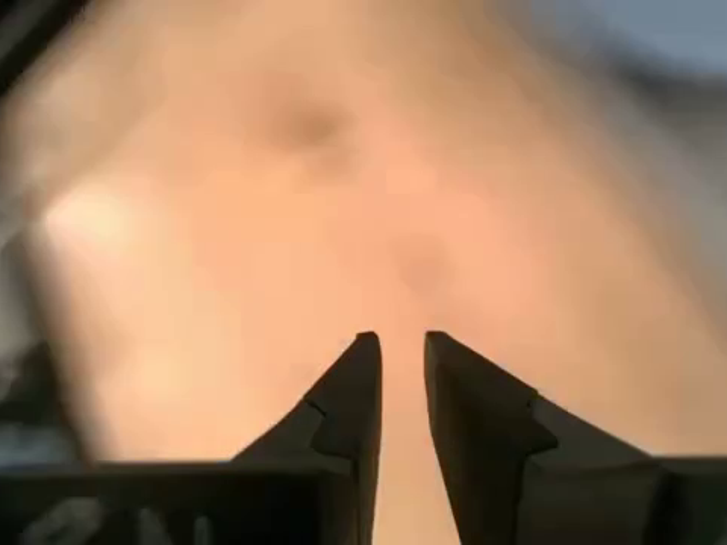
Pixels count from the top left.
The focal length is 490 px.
Pixel <211, 208> and pixel <606, 164>: which is further from the camera?
Pixel <211, 208>
what is distance of pixel <131, 277> to the camera
Give it in m.
0.287 metres
Which is farther from the spot the photo was taken from, pixel <323, 67> or pixel <414, 465>?
Pixel <323, 67>
Where along the depth axis is pixel <424, 273>, counting from the camera, in m?
0.222 metres
